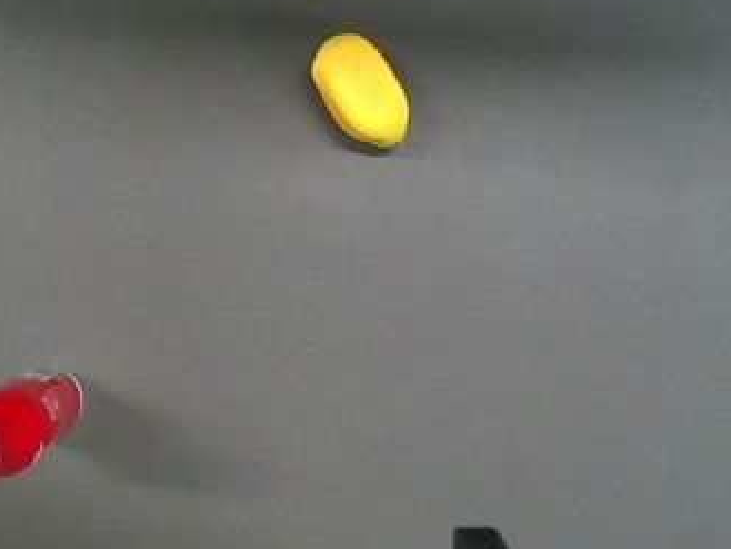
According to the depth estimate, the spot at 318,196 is 0.64 m from the camera.
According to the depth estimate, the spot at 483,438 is 0.66 m from the camera.
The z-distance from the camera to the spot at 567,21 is 0.65 m.
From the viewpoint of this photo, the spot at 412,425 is 0.66 m away.
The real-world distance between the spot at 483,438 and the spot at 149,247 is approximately 0.28 m.
